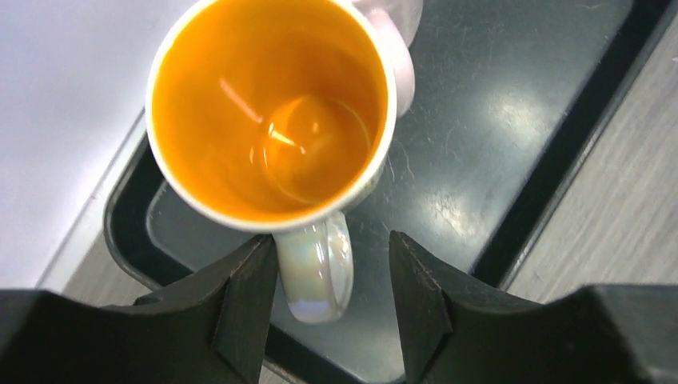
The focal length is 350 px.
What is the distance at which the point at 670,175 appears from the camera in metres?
0.213

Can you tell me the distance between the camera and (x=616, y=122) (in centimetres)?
21.6

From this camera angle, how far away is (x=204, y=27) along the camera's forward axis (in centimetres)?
11.4

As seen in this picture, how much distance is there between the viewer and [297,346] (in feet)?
0.753

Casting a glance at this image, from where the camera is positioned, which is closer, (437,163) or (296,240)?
(296,240)

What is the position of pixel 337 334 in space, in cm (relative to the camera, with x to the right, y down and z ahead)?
(-0.1, 9.3, 23.0)

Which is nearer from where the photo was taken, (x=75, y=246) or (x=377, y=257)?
(x=377, y=257)

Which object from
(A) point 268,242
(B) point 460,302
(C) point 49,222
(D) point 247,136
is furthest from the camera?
(C) point 49,222

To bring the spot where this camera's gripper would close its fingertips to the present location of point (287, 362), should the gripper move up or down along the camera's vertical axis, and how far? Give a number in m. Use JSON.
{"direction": "down", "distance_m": 0.087}

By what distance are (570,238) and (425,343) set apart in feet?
0.598

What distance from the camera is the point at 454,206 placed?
22.4cm

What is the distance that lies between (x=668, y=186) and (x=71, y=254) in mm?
413

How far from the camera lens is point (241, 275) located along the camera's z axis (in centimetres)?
9.3

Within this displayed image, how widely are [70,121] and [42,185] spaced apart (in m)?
0.047

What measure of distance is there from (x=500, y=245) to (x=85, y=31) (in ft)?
0.954

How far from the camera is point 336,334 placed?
0.753 feet

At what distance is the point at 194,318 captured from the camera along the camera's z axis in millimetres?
63

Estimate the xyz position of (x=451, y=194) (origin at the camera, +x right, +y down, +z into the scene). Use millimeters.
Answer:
(73, 0, 225)

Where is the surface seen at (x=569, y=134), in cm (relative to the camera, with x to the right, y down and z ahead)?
(14.3, -3.7, 21.1)

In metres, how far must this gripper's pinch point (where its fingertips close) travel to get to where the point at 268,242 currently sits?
0.033

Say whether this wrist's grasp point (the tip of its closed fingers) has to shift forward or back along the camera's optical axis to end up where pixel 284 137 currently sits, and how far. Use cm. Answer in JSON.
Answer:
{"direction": "forward", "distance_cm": 2.1}

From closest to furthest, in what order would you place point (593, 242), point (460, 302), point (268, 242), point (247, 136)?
point (460, 302)
point (268, 242)
point (247, 136)
point (593, 242)

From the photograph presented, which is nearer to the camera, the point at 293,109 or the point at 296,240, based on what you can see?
the point at 296,240

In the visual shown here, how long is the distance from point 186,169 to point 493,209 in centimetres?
18.4

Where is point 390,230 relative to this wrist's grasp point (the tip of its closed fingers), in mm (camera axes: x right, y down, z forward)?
(37, 6, 79)

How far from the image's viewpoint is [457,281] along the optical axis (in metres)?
0.087

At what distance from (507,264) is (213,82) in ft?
0.614
